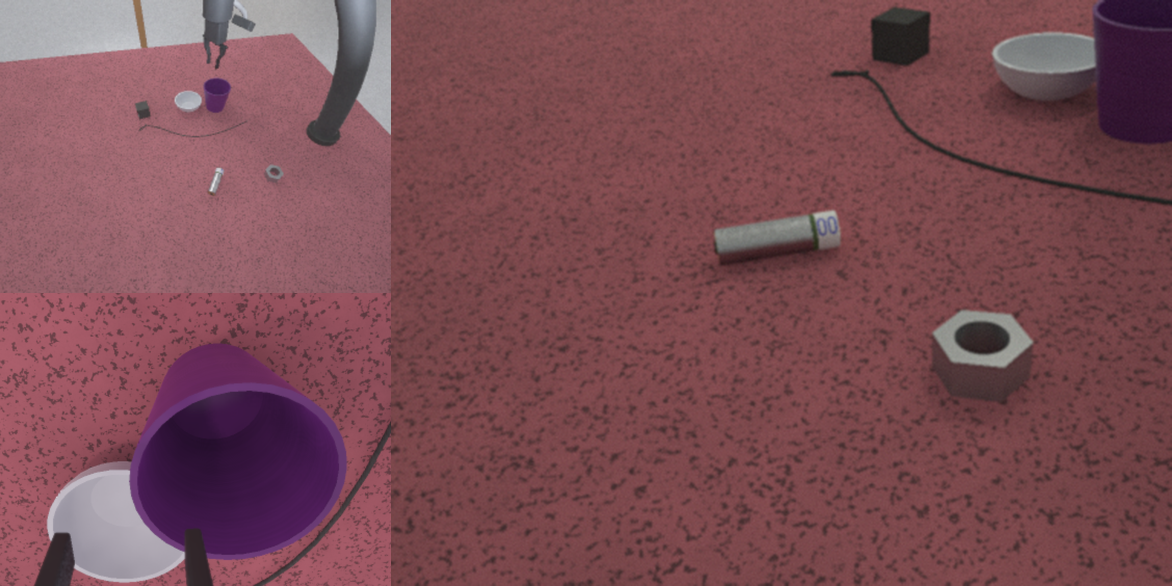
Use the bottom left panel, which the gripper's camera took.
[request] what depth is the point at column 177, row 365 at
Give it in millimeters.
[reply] 205mm.
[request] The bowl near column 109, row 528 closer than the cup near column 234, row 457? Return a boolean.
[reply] false
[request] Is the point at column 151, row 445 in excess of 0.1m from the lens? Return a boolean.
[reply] true
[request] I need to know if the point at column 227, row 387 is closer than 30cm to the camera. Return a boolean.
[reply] true
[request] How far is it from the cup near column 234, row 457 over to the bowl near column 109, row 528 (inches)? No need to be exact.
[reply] I'd say 4in.
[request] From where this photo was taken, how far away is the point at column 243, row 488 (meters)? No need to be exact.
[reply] It's roughly 0.21m from the lens.
